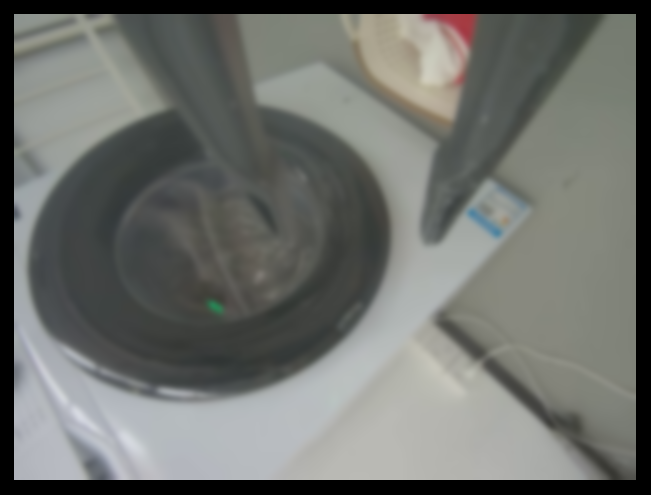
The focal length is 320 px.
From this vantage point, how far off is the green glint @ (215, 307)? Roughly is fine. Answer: 453 millimetres
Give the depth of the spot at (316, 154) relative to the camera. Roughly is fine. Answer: 563 millimetres
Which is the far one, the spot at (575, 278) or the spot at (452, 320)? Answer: The spot at (452, 320)
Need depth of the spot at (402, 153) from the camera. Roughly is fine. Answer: 639 millimetres
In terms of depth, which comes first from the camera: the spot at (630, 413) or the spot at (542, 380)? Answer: The spot at (630, 413)
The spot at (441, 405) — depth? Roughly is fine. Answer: 963 millimetres
